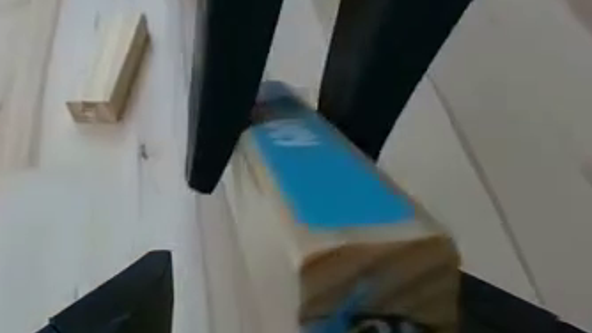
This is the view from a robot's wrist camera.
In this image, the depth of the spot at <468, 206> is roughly 25.1cm.
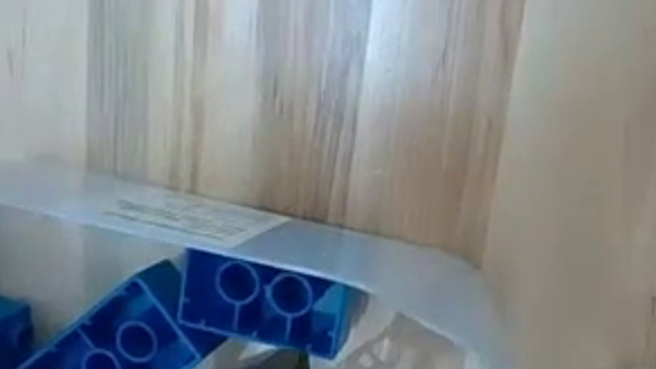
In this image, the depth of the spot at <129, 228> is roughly 18.6cm.
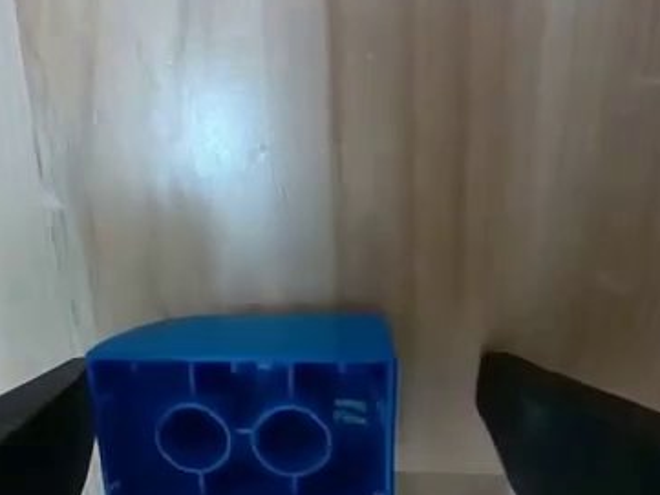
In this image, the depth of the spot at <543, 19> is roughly 9.0cm.
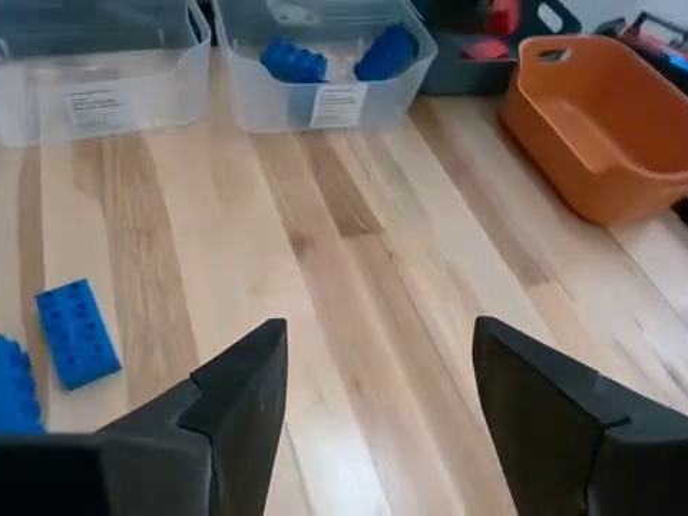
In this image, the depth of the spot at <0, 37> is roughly 42.3cm.
